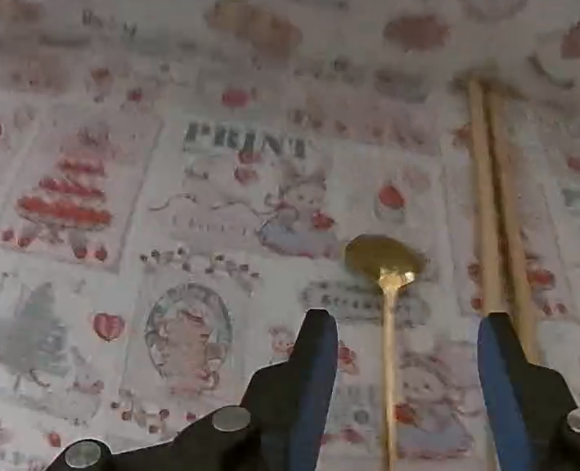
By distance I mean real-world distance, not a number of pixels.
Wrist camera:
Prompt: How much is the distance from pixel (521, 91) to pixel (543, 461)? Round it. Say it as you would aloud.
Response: twenty-three centimetres

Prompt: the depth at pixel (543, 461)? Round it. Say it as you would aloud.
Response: seven centimetres

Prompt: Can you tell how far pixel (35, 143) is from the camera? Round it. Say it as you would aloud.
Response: nineteen centimetres

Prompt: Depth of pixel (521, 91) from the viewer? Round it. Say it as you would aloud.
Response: twenty-four centimetres

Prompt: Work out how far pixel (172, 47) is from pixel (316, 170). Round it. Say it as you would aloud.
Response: ten centimetres

